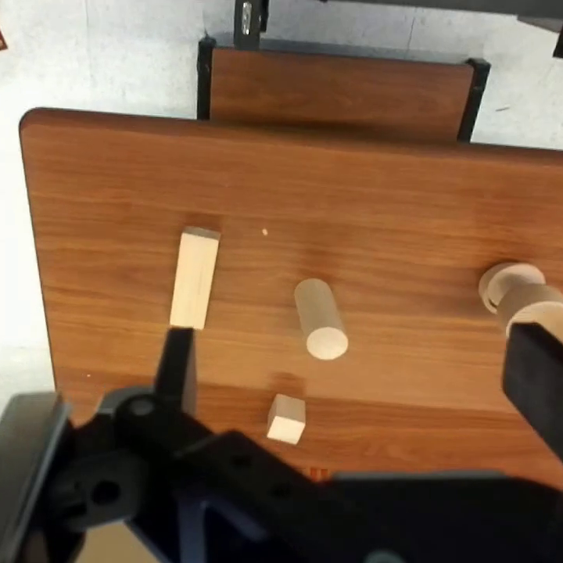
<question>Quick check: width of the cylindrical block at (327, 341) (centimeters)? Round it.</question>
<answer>3 centimeters or so.</answer>
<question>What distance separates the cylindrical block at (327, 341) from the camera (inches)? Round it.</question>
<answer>17 inches from the camera.</answer>
